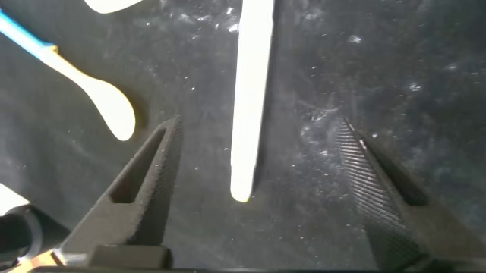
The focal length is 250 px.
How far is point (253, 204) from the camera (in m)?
0.198
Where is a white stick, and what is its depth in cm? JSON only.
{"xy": [262, 11], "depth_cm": 13.0}
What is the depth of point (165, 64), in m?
0.174
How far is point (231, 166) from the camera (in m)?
0.190
